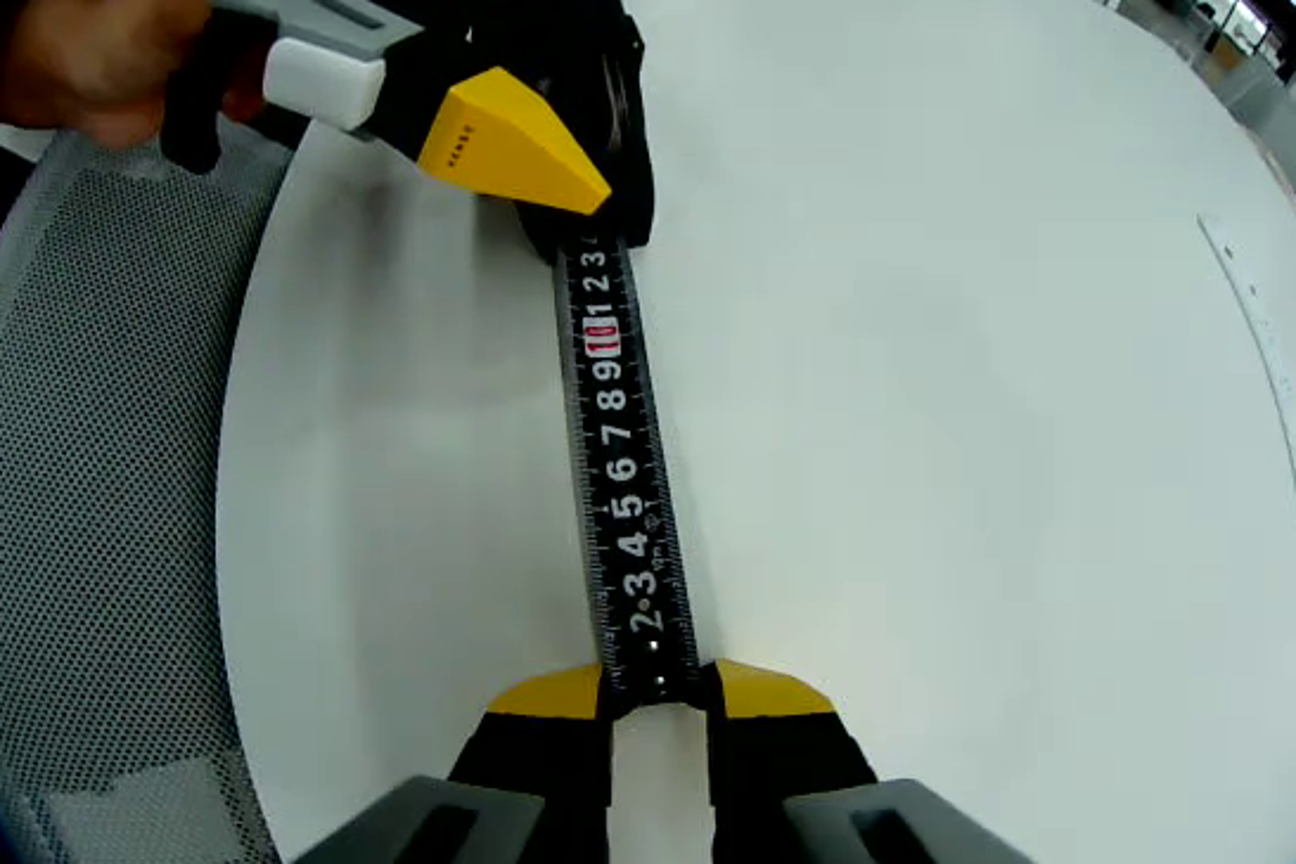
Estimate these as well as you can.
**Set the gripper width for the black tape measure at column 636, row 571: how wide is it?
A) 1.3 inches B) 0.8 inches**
B

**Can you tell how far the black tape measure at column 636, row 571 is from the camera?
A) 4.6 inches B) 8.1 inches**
A

